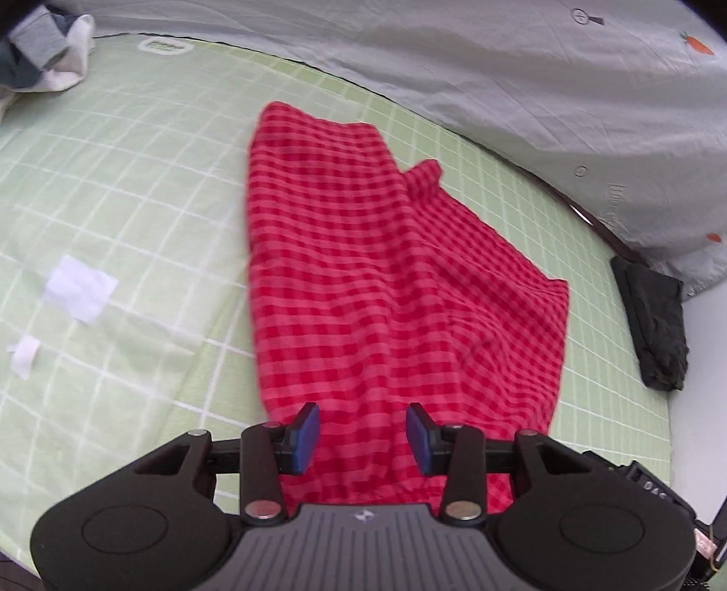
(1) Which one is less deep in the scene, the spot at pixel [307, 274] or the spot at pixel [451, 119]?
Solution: The spot at pixel [307, 274].
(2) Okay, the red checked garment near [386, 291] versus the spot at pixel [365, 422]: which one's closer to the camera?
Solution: The spot at pixel [365, 422].
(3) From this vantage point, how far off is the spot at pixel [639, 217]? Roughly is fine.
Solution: About 50 cm.
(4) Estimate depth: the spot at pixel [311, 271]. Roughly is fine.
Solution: About 24 cm.
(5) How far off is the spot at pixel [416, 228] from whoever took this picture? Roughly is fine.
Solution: About 27 cm.
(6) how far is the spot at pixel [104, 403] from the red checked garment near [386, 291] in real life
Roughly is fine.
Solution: About 21 cm.
